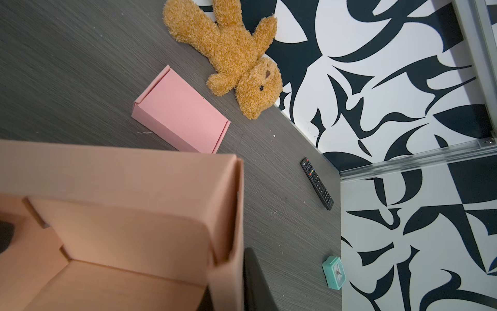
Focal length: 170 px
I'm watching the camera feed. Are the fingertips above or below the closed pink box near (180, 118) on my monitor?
Below.
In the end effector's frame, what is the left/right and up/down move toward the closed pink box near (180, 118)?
Left 0.098 m and up 0.005 m.
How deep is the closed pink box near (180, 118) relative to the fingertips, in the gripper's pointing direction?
0.247 m.
